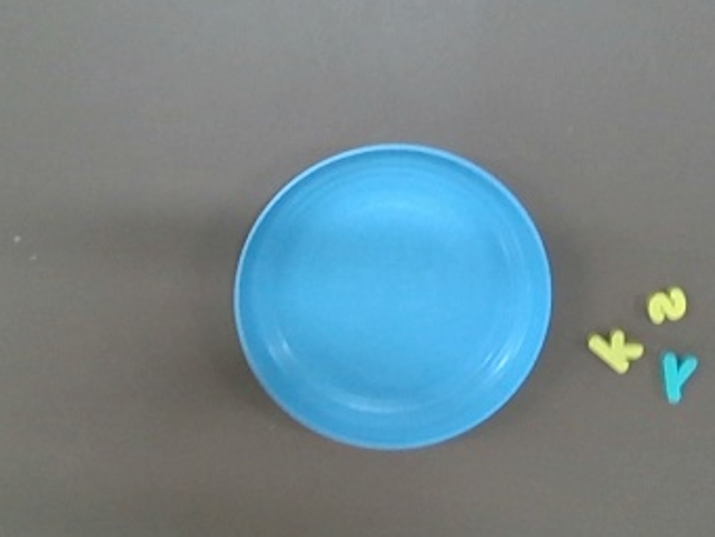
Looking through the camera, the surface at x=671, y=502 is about 57.6 cm away.
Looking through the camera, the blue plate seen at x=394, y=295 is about 53.2 cm away.
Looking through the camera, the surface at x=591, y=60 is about 50.5 cm away.
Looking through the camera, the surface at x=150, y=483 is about 56.3 cm away.
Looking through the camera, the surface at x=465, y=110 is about 51.0 cm away.
